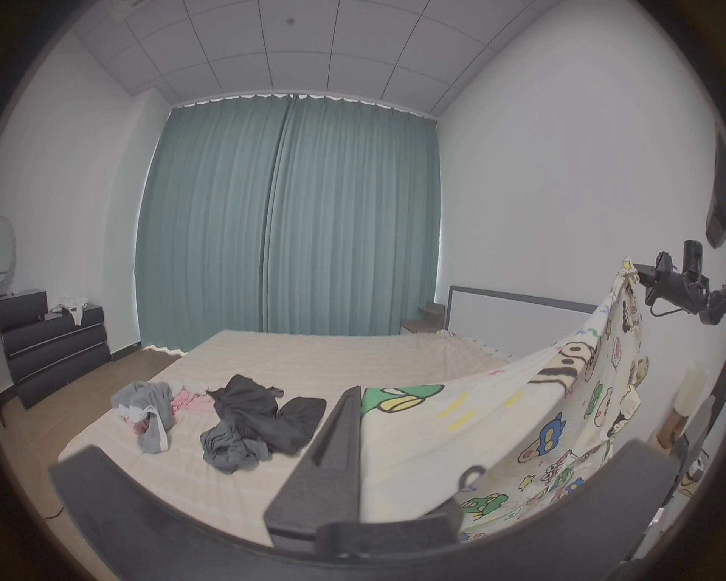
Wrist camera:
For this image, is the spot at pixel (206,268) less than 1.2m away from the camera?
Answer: No
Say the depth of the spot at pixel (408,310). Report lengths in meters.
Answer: Approximately 2.04m
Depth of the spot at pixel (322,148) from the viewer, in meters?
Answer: Approximately 1.67m
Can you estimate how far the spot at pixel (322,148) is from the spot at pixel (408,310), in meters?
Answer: Approximately 1.89m
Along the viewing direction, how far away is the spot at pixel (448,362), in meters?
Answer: Approximately 1.02m
